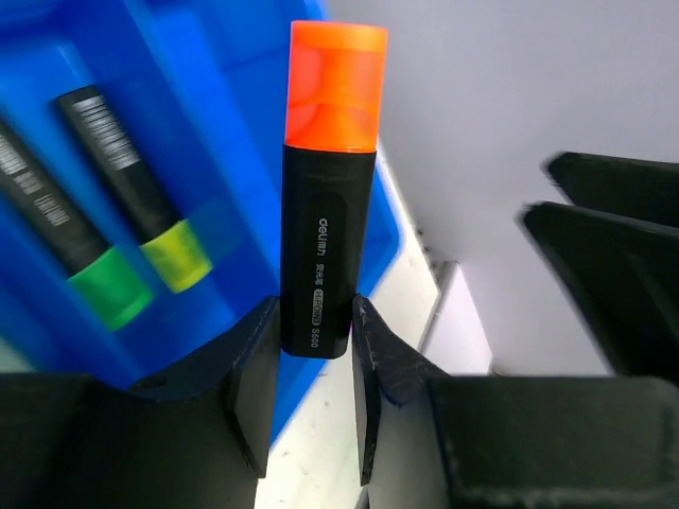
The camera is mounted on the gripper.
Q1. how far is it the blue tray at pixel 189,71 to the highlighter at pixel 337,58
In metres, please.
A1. About 0.169m, straight-line.

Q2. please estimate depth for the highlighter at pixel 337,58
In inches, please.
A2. The depth is 4.2in.

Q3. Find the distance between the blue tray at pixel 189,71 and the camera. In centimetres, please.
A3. It's roughly 24.1cm from the lens.

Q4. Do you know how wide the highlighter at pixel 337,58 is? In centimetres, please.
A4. About 2.6cm.

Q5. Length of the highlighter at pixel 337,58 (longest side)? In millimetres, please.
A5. I'd guess 104mm.

